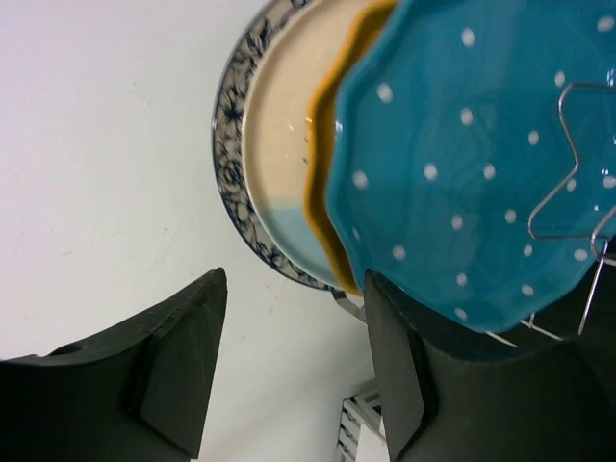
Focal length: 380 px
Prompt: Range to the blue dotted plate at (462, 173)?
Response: 0.202 m.

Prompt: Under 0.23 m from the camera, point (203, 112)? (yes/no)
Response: No.

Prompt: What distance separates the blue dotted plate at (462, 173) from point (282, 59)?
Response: 0.122 m.

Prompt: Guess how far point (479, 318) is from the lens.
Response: 0.223 m.

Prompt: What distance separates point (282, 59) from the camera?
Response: 0.220 m.

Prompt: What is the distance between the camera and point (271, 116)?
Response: 0.231 m.

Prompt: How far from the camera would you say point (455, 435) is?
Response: 0.062 m.

